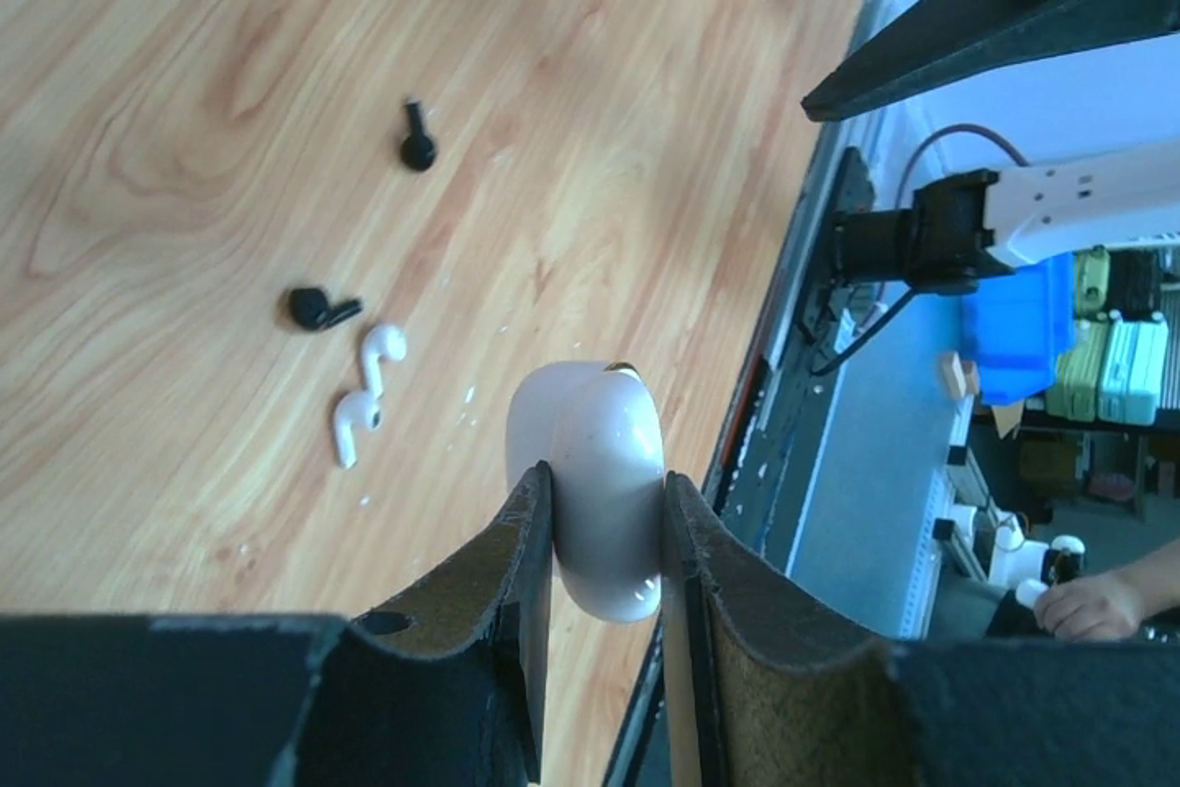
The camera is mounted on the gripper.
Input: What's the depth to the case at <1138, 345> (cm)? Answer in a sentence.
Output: In this image, the depth of the case at <1138, 345> is roughly 364.9 cm.
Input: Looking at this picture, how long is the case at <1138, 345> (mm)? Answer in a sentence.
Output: Physically, the case at <1138, 345> is about 532 mm in length.
